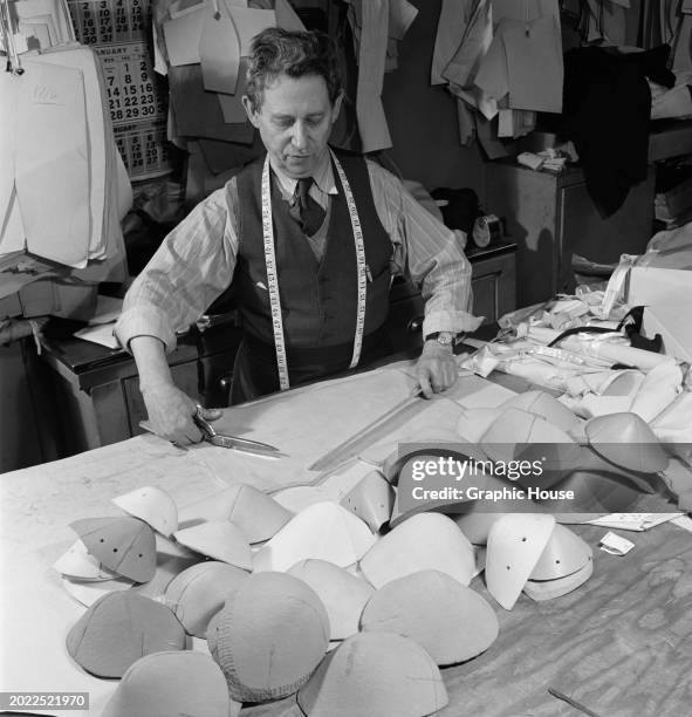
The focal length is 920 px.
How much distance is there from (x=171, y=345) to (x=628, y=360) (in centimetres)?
101

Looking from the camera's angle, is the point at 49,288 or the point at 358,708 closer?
the point at 358,708

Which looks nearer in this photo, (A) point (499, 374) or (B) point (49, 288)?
(A) point (499, 374)

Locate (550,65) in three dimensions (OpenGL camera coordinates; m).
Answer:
(0.89, 1.28, -3.99)

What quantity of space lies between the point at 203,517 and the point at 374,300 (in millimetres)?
984

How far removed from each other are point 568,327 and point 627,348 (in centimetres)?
23

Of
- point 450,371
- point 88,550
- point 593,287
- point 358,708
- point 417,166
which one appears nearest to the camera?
point 358,708

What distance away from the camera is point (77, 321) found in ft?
9.25

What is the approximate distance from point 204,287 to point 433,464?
0.92 m

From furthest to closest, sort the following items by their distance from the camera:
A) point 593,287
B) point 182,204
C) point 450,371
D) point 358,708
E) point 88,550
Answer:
point 182,204
point 593,287
point 450,371
point 88,550
point 358,708

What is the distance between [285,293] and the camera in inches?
90.4

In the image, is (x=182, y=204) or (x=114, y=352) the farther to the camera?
(x=182, y=204)

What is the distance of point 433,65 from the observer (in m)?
3.91

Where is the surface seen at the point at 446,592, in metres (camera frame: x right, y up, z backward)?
(0.14, -0.33, -1.30)

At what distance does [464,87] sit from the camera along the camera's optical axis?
3998 mm

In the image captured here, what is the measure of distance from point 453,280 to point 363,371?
36cm

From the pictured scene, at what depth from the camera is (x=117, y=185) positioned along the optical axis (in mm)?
2865

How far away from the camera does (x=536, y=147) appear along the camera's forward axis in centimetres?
430

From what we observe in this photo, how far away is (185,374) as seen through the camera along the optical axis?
2.92 metres

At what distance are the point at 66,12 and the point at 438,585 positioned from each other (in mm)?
2131

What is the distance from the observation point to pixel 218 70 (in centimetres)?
306

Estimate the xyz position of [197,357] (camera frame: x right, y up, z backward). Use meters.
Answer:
(-0.47, 0.00, -2.92)

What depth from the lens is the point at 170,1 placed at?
9.80 ft
